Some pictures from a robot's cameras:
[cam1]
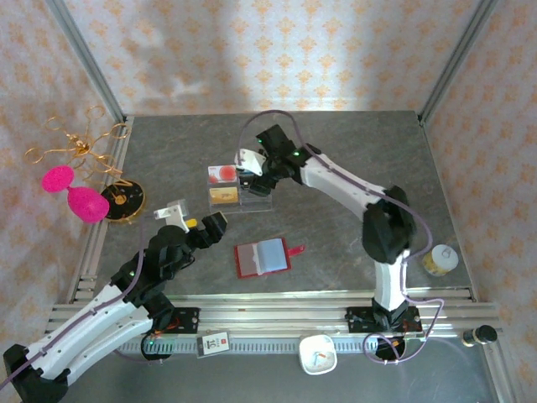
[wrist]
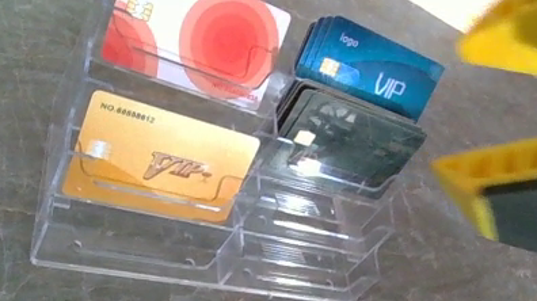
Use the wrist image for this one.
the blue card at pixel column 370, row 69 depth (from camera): 12 inches
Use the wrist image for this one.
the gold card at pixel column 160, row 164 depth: 10 inches
